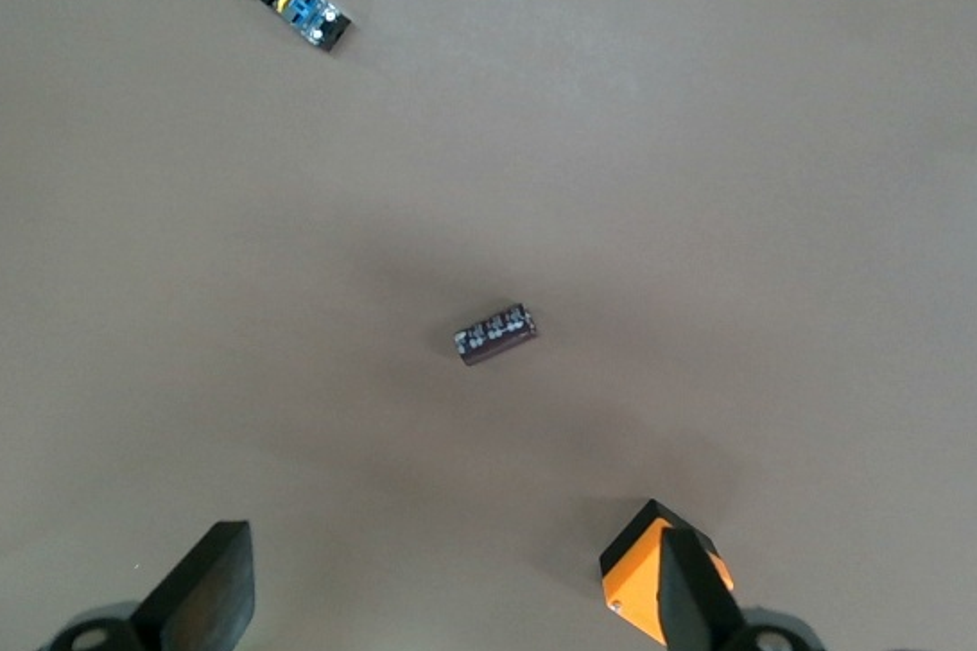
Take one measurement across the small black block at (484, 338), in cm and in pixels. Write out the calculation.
Real span ≈ 6.5 cm
Opposite edges: (457, 351), (532, 317)
Apparent span = √((532 − 457)² + (351 − 317)²) = 82 px
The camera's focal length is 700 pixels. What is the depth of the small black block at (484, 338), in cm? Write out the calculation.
Distance from the camera = focal length × real span ÷ apparent span = 700 × 6.5 ÷ 82 = 55.5 cm
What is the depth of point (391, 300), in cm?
56.9
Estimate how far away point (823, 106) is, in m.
0.53
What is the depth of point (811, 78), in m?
0.52
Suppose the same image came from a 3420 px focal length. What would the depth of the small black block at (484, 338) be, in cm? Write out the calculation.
Distance from the camera = focal length × real span ÷ apparent span = 3420 × 6.5 ÷ 82 = 271.1 cm
